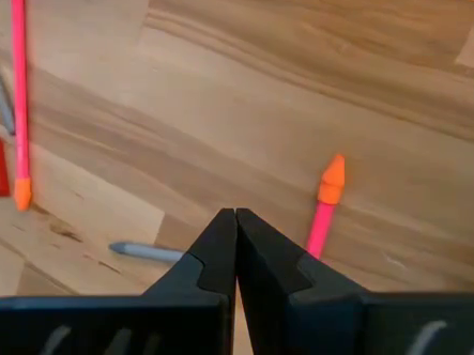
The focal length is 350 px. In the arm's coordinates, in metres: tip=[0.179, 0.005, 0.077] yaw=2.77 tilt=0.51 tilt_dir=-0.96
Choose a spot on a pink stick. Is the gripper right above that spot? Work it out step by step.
Pink stick: pixel (325, 210)
Spot straight below the gripper: (294, 183)
Error right in the picture ≈ 0.017 m
Error up in the picture ≈ -0.013 m
Picture right, in the arm's axes = (cos(yaw), sin(yaw)) = (cos(2.77), sin(2.77)) = (-0.932, 0.363)
Picture up, in the arm's axes = (-sin(yaw), cos(yaw)) = (-0.363, -0.932)
Move = error right · picture right + error up · picture up = 0.017 · (-0.932, 0.363) + (-0.013) · (-0.363, -0.932) = (-0.011, 0.018) m
New position = tip + move = (0.179, 0.005) + (-0.011, 0.018) = (0.168, 0.023) m
Distance to move = √((-0.011)² + 0.018²) = 0.021 m
Lined up (within 0.02 m)? 0.021 ≥ 0.02, so no
